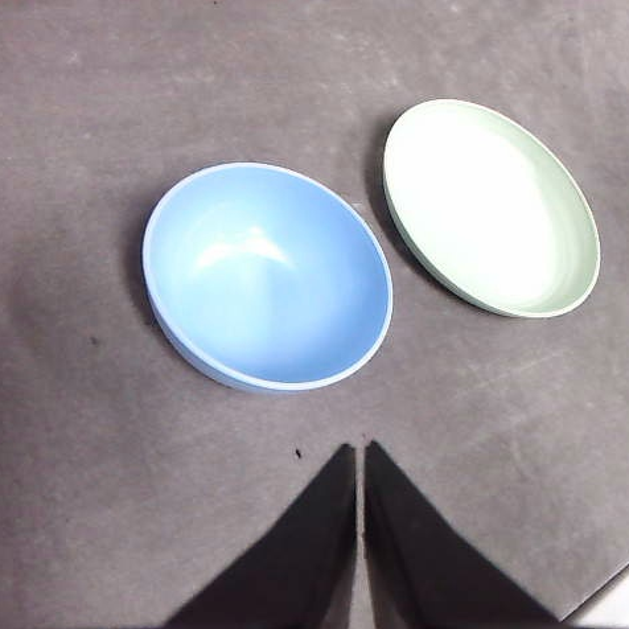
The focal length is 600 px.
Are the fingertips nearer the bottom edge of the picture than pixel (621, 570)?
No.
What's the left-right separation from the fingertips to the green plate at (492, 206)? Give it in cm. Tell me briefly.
Approximately 10.8 cm to the right.
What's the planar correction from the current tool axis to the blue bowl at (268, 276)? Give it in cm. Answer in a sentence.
The gripper should go 5.8 cm to the left and 3.5 cm down.
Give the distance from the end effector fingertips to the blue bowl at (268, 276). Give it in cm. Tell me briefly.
I estimate 25.7 cm.
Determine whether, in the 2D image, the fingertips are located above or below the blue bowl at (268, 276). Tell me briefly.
The fingertips appear below the blue bowl at (268, 276) in the 2D image.
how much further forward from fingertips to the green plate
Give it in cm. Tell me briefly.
39.7 cm ahead.
